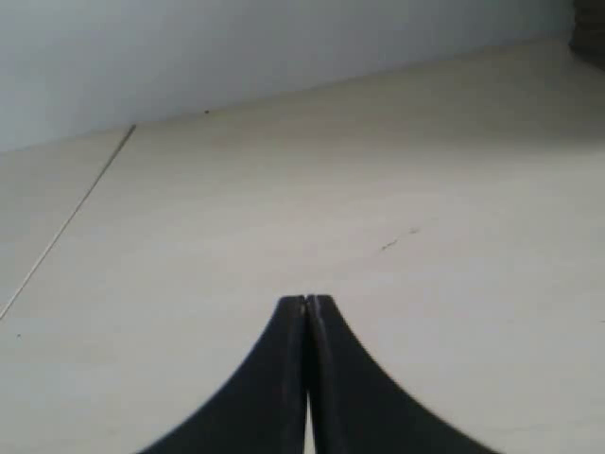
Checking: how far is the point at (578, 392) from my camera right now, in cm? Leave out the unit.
25
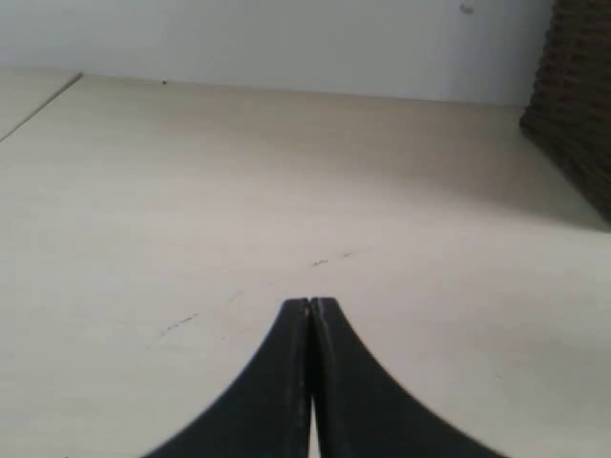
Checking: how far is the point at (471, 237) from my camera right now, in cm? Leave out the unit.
42
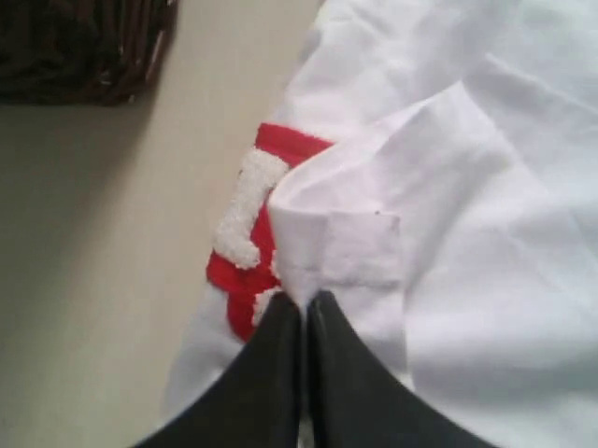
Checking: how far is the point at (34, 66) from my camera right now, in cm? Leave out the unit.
23
